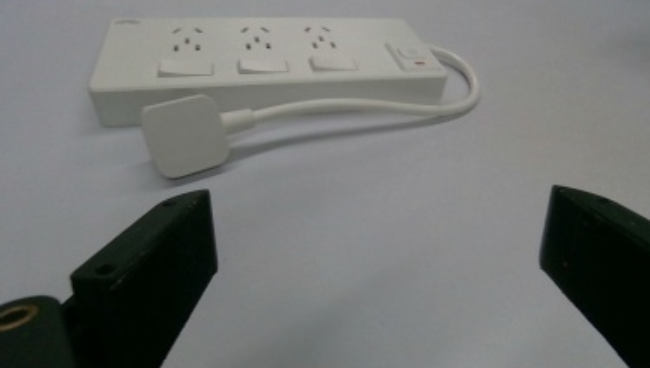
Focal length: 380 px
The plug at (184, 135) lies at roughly 7.2 inches from the camera.
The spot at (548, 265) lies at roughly 3.6 inches from the camera.
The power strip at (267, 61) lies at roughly 9.1 inches from the camera.
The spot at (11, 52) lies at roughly 10.3 inches from the camera.
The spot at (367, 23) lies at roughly 11.3 inches from the camera.
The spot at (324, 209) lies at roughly 7.4 inches from the camera.
